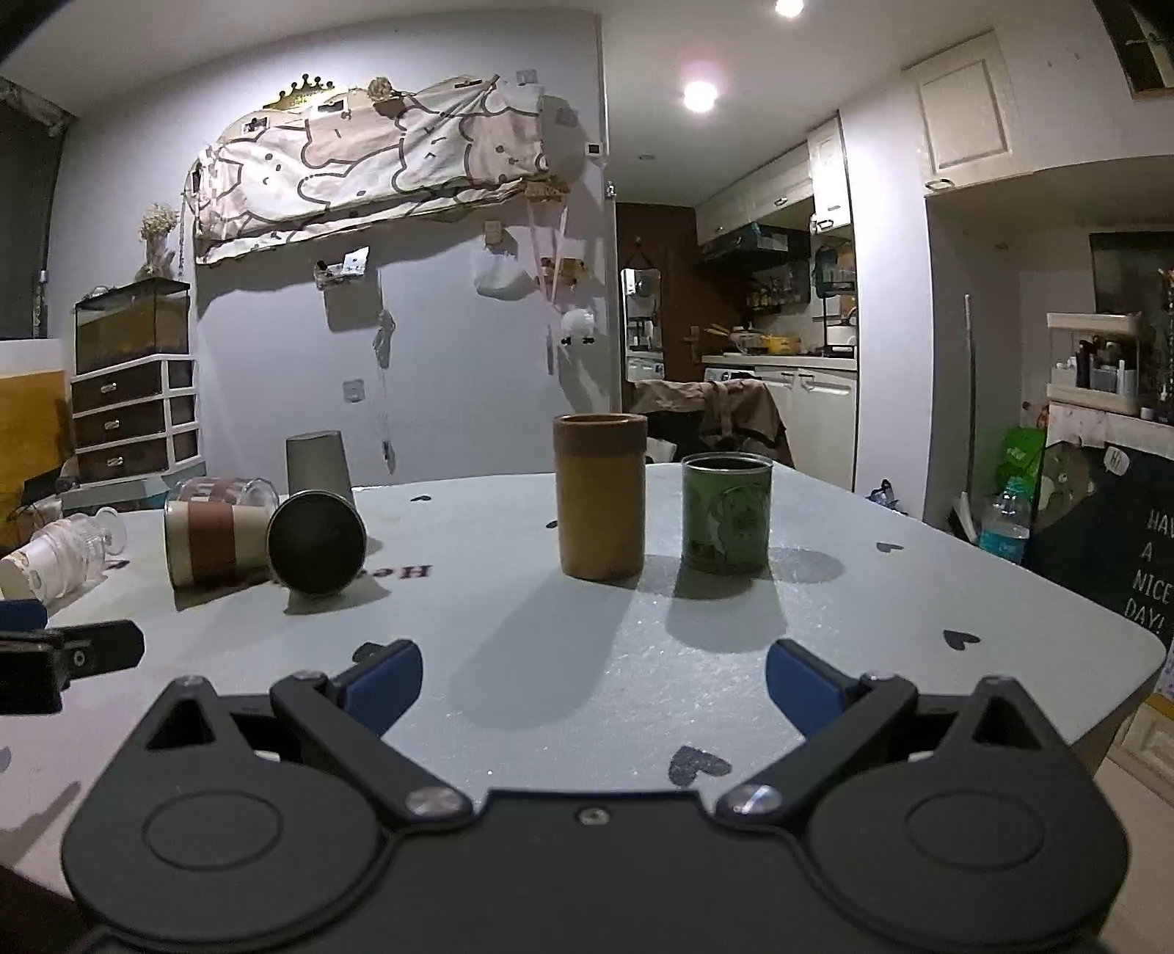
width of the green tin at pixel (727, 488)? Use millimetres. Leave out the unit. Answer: 68
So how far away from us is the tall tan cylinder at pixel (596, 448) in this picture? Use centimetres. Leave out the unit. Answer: 39.6
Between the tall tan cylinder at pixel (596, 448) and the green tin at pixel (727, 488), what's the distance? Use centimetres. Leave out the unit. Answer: 10.2
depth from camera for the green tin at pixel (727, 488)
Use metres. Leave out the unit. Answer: 0.401
